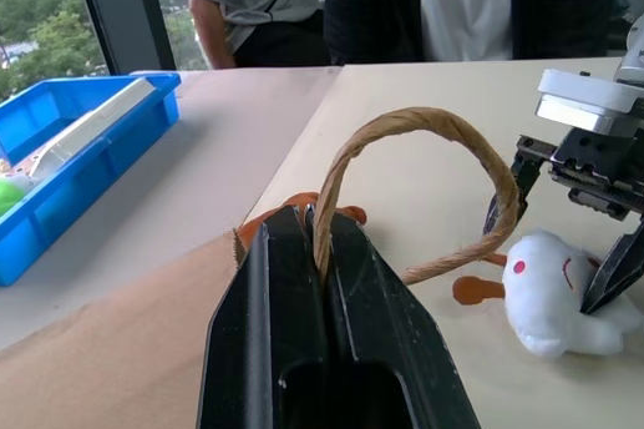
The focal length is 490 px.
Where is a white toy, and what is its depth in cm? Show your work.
Pixel: (549, 273)
Opposite edges: (519, 340), (593, 275)
Apparent span = √((593 - 519)² + (340 - 275)²) = 98 px
True span ≈ 5.3 cm
Depth = focal length × true span / apparent span = 490 × 5.3 / 98 = 26.5 cm
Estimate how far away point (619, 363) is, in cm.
24.7
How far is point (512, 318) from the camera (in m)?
0.26
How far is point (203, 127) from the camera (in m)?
0.59
